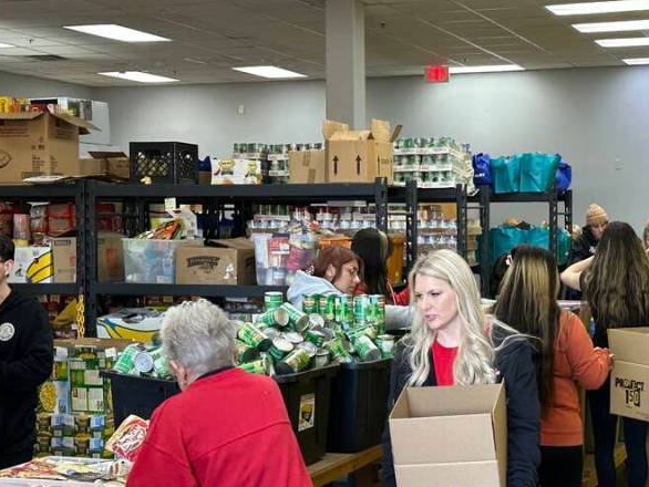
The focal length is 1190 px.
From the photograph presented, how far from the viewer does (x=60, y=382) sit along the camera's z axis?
4.89 metres

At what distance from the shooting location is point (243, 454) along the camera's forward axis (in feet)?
8.50

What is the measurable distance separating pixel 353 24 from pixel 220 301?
4642 millimetres

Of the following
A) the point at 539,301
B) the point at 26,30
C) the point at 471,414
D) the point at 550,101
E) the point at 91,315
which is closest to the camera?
the point at 471,414

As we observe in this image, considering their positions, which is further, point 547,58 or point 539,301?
point 547,58

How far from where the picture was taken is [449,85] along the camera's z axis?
16125 mm

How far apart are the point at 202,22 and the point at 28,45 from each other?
284 cm

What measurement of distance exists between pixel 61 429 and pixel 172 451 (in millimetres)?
2488

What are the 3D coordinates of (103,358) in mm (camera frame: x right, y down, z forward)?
(-871, 455, 4770)

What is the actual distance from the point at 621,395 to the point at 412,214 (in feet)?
7.14

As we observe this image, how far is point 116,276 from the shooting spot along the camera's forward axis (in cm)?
715

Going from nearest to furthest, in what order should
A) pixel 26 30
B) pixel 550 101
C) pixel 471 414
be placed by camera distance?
pixel 471 414 → pixel 26 30 → pixel 550 101

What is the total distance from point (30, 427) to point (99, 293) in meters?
2.39

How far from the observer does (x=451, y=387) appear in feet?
10.6

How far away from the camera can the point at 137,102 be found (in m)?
18.1

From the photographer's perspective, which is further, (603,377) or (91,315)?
(91,315)

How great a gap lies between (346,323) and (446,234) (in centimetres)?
329

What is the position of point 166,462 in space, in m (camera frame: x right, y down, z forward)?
(-0.34, 0.47, 2.56)

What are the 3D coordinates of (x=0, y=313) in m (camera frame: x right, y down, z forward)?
(-1.25, 0.27, 4.70)

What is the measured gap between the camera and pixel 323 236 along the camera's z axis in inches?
270

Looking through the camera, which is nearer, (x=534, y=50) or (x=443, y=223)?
(x=443, y=223)

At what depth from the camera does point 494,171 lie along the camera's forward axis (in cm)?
944

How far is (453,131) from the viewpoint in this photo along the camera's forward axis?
16.1 m
